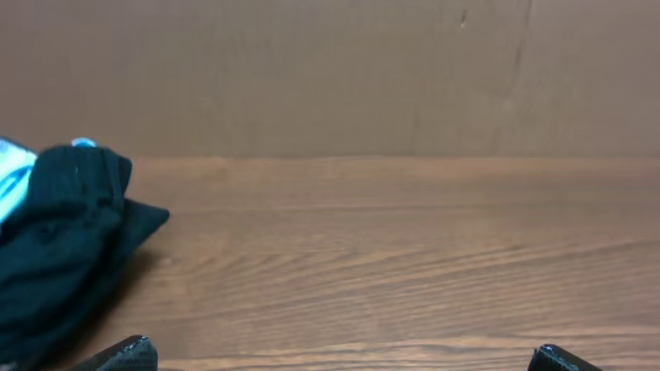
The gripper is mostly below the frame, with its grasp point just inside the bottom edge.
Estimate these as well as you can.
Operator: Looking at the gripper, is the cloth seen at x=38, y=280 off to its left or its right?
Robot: left
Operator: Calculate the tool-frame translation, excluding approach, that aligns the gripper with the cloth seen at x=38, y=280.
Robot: left by 18.5 centimetres and down by 6.5 centimetres
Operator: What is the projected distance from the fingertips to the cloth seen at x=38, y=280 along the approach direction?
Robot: about 12.4 centimetres
